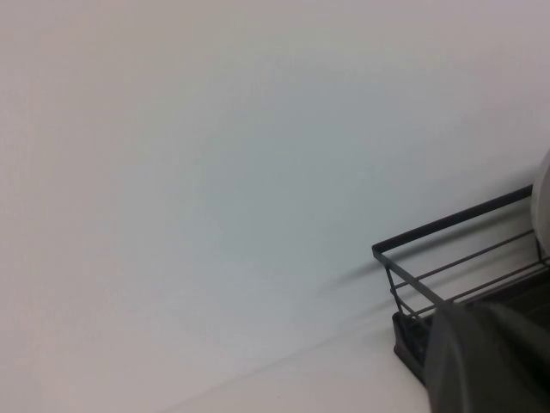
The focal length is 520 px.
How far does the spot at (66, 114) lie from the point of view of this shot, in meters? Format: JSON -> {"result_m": 0.471}
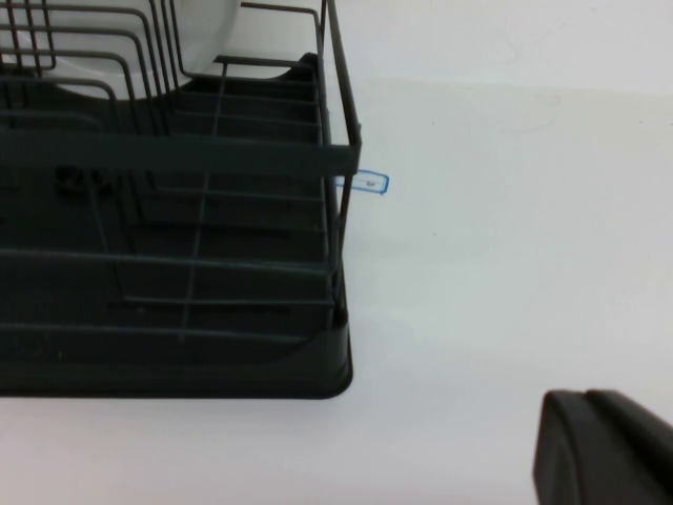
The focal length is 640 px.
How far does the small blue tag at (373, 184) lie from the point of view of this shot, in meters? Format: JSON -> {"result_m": 0.415}
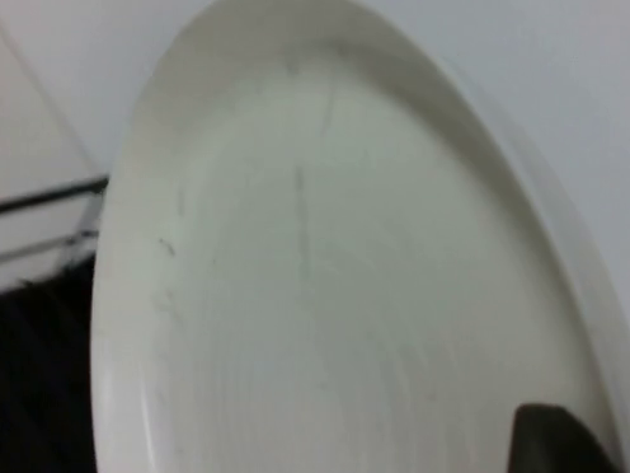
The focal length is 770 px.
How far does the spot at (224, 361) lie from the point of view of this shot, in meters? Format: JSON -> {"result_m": 0.218}
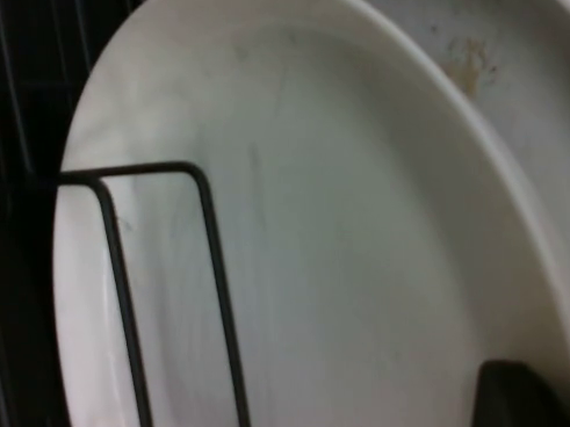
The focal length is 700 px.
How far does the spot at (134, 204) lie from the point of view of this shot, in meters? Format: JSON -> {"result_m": 0.218}
